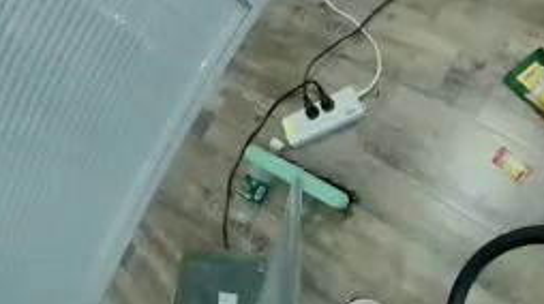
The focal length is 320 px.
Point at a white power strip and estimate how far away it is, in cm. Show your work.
Location: (348, 110)
Edges: (286, 135), (359, 100)
Apparent span = √((359 - 286)² + (135 - 100)²) = 81 px
Real span ≈ 19.4 cm
Distance = focal length · real span / apparent span = 320 · 19.4 / 81 = 76.6 cm
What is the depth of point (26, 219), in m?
0.718
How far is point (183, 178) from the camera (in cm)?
95.5
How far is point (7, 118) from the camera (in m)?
0.568
